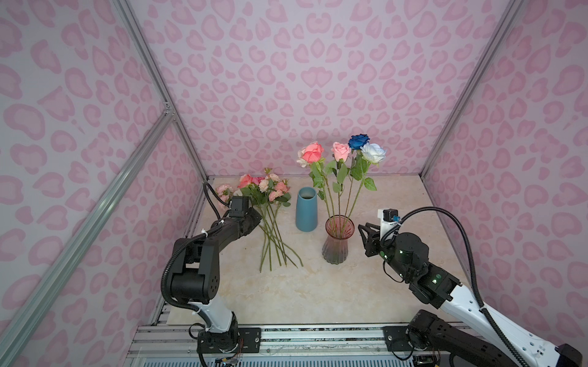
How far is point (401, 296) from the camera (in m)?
0.845
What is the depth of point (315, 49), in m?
0.823
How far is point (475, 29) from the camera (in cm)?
76.6
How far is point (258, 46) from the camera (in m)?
0.816
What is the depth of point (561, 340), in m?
0.612
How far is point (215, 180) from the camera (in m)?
1.238
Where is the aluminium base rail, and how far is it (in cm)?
(254, 345), 73.5 cm
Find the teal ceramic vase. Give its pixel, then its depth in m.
(306, 208), 0.912 m
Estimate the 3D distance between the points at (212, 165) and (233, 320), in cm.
80.3
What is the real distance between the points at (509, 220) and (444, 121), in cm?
49.3
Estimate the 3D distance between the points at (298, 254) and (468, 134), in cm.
85.9
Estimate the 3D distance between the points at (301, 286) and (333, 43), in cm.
89.1
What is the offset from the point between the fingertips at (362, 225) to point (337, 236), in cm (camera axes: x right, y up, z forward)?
-7.9, -3.9, 1.4
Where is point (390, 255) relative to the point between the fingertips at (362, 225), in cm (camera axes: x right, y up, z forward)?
4.0, -6.6, -12.4
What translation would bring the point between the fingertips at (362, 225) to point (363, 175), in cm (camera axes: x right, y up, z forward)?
-0.4, 15.9, -1.9
